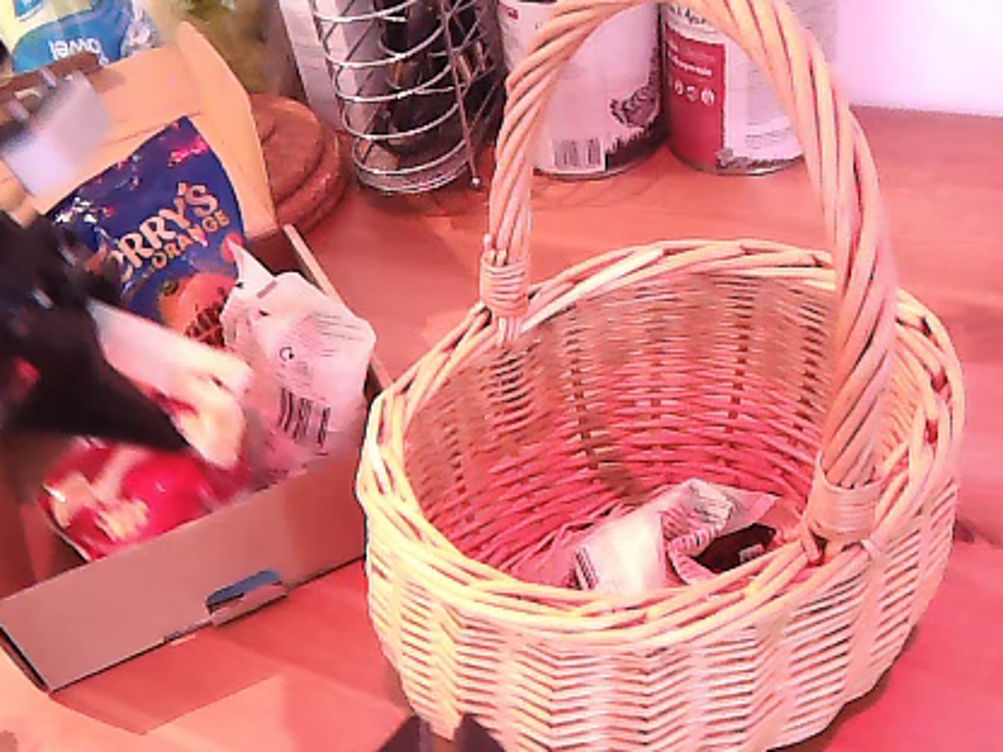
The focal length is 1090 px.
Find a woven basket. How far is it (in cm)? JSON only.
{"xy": [649, 688], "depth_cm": 34.0}
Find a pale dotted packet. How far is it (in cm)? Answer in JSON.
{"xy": [186, 377], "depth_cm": 45.7}
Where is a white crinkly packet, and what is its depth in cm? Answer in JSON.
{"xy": [307, 360], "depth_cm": 49.1}
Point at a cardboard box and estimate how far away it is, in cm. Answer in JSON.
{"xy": [179, 591], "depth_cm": 48.8}
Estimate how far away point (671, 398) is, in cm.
47.0
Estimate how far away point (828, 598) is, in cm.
34.3
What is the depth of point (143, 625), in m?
0.49
